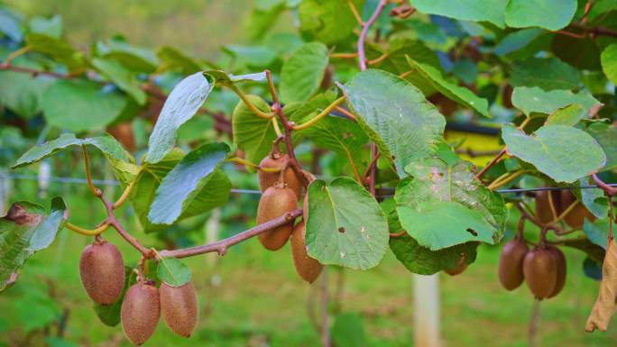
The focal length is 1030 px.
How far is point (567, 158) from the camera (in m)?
0.979
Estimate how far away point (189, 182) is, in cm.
97.2
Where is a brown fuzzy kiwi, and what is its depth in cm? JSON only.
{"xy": [274, 210], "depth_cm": 101.1}
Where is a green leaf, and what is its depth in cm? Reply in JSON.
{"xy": [72, 141], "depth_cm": 96.7}
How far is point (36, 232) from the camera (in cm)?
96.5
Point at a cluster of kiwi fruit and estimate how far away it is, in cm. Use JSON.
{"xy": [280, 205], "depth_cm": 101.2}
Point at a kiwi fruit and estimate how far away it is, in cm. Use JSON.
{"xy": [102, 272], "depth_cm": 97.2}
